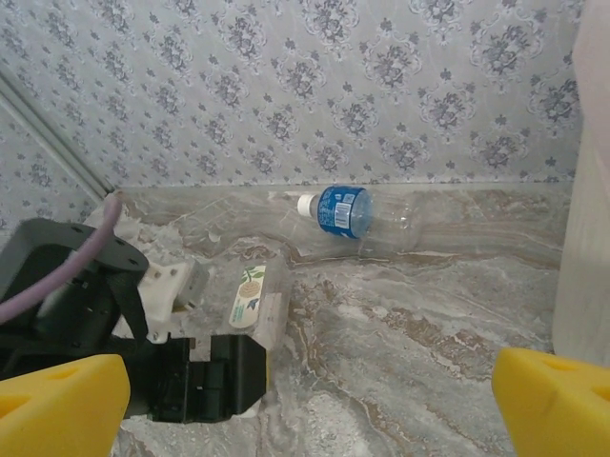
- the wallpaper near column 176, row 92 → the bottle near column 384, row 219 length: 36 centimetres.
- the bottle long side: 16 centimetres.
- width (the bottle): 6 centimetres.
